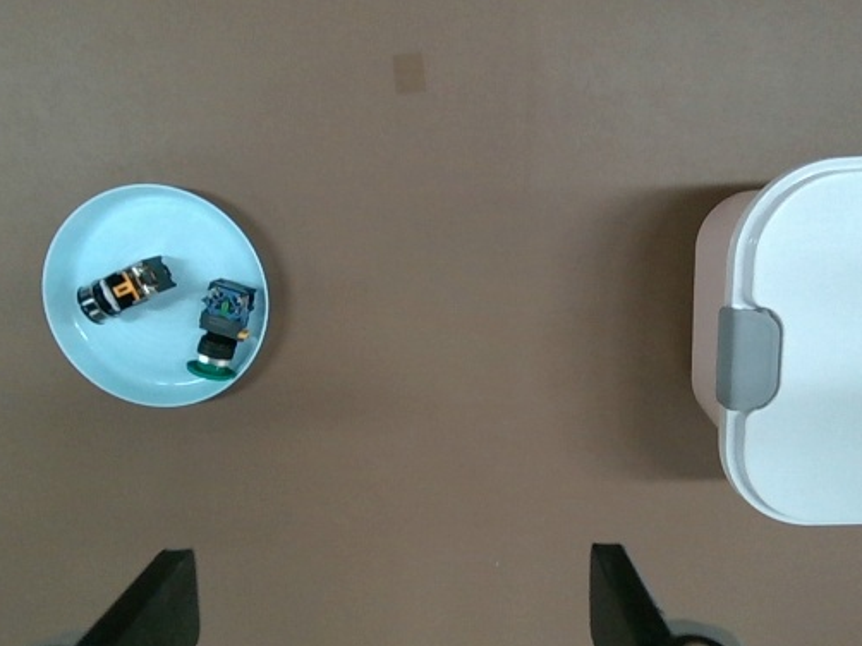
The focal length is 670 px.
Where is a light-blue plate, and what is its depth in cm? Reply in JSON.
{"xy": [91, 373], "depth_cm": 55.4}
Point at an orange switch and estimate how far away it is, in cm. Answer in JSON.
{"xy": [122, 291], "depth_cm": 52.0}
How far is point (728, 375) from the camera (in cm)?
41.2
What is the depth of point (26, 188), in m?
0.542
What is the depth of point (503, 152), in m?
0.534
